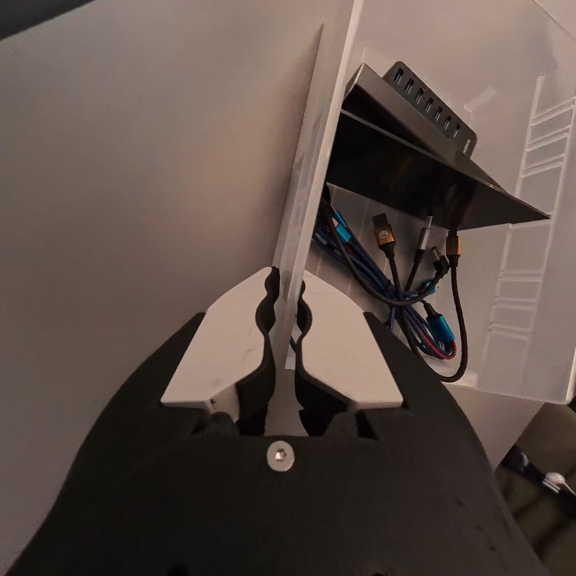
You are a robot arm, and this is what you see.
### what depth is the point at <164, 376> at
about 7.1 centimetres

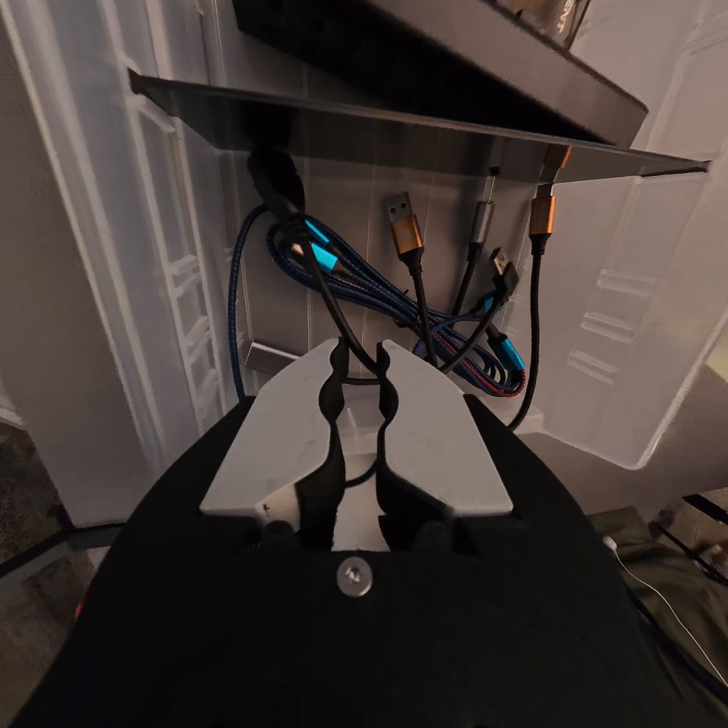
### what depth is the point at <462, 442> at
about 7.9 centimetres

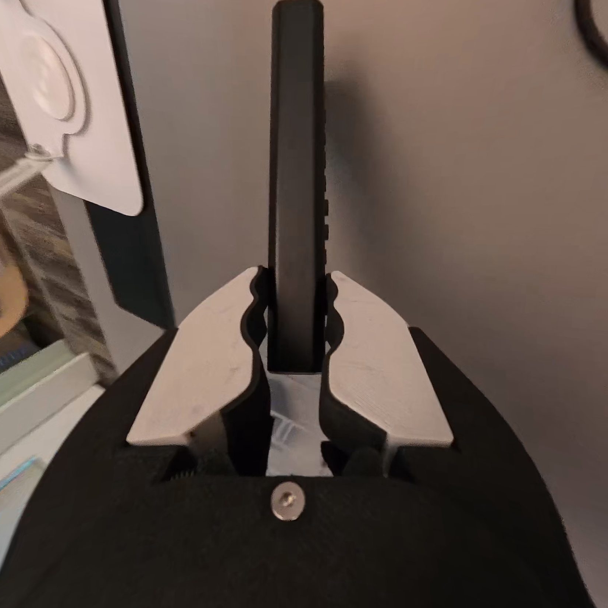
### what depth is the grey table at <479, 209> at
about 17.8 centimetres

